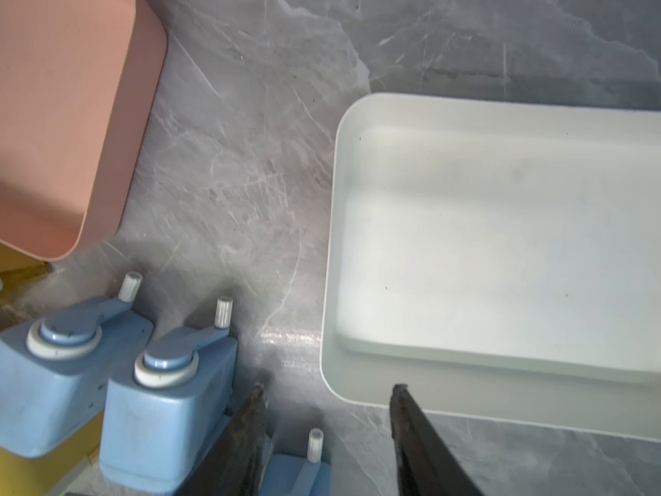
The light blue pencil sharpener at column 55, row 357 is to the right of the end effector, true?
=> nope
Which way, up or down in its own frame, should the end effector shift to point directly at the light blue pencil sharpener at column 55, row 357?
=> down
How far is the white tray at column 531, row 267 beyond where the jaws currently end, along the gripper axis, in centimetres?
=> 11.6 centimetres
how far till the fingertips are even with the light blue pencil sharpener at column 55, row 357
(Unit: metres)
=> 0.056 metres
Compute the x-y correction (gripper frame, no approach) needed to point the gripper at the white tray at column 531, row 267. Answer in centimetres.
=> 15.0 centimetres right and 2.0 centimetres down
